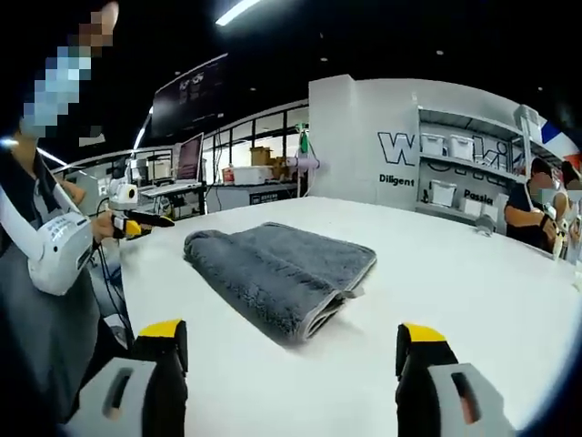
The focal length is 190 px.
The depth of the towel seen at [282, 269] is 27 centimetres.
Between the surface at [428, 168] and the surface at [292, 213], the lens is nearest to the surface at [292, 213].
The segment joining the surface at [343, 76] and the towel seen at [282, 269] has a length of 327 centimetres.
In this photo, of the surface at [305, 342] and the surface at [131, 256], the more distant one is the surface at [131, 256].
The z-distance from the camera to the surface at [288, 144] is 384 centimetres.
A string stretched from the surface at [292, 213] to the surface at [305, 342] would measure 64 centimetres.
The surface at [235, 295] is at a depth of 23 centimetres.
In camera coordinates, the surface at [343, 76] has a depth of 218 centimetres.
